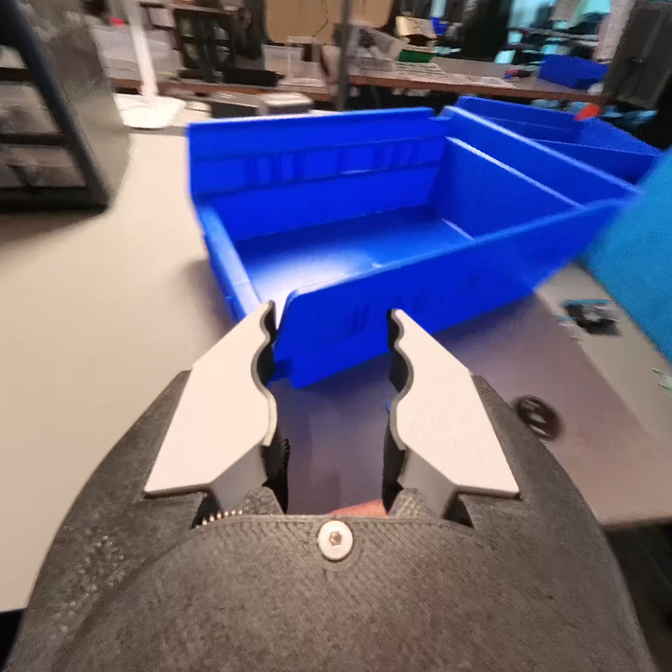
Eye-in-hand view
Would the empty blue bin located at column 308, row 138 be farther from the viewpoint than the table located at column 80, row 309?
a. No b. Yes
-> b
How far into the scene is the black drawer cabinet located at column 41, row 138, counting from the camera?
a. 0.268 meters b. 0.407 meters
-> a
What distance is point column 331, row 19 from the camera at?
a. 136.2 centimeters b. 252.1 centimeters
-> a
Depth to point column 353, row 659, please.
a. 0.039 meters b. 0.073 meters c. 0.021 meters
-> a
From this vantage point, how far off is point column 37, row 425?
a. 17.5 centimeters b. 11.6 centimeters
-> a
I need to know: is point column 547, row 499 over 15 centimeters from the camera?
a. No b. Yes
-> a
